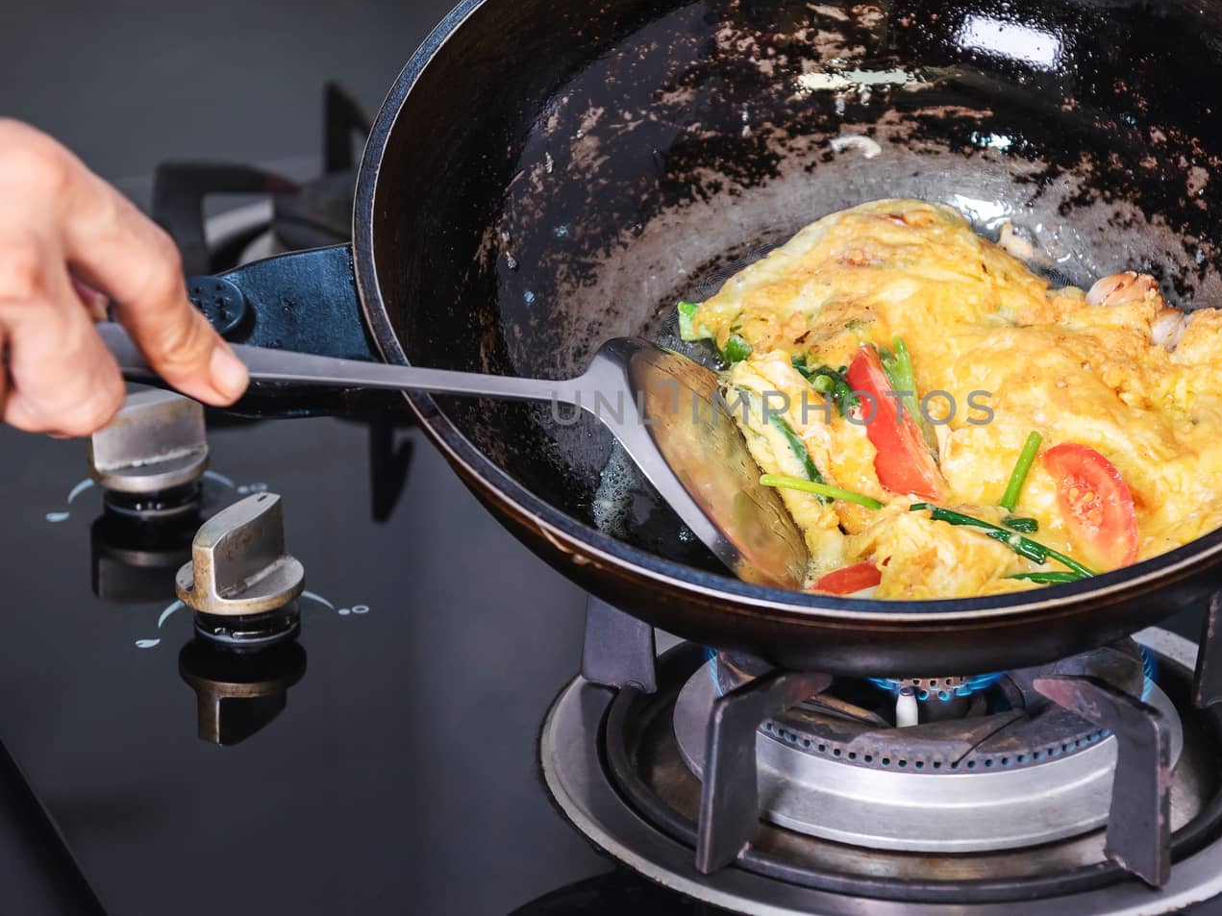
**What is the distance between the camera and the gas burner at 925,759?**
approx. 61.4 centimeters

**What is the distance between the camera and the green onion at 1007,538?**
approx. 65.2 centimeters

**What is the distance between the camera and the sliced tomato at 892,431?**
approx. 69.4 centimeters

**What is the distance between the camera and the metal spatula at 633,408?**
approx. 63.4 centimeters

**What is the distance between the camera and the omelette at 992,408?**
approx. 69.9 centimeters

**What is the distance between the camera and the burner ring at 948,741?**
approx. 61.5 centimeters

